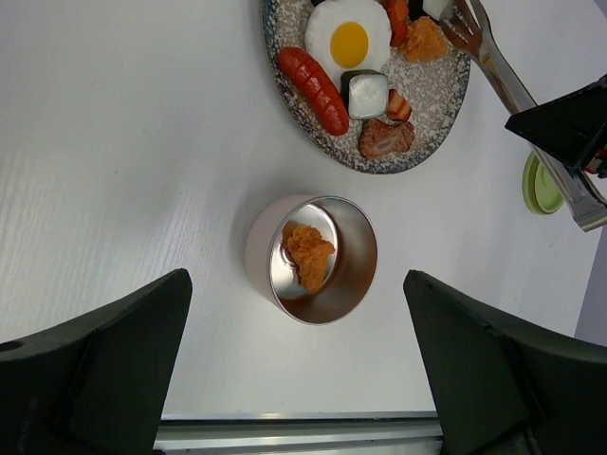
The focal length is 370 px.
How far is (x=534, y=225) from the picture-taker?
59.9 cm

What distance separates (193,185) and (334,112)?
144 millimetres

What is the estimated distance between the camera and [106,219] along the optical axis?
289mm

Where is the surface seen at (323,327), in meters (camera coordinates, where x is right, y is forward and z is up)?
(0.021, 0.410, -0.107)

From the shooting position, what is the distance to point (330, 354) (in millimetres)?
420

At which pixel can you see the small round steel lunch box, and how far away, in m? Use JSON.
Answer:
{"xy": [261, 250], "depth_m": 0.319}

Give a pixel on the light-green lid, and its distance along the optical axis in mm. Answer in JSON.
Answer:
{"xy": [541, 185], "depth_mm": 572}

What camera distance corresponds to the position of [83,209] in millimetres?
281

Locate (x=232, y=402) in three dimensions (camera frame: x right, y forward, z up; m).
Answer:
(-0.072, 0.365, -0.170)

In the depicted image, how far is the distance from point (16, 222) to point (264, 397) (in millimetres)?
271

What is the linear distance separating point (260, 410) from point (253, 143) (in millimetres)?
271

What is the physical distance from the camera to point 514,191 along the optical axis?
1.840ft

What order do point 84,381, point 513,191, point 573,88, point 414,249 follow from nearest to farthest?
point 84,381 < point 414,249 < point 513,191 < point 573,88

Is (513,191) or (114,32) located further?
(513,191)

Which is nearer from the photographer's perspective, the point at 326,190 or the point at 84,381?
the point at 84,381

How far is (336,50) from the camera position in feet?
1.13

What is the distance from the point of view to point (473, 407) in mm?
93

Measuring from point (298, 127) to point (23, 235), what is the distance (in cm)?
24.4

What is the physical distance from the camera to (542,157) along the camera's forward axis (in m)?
0.32
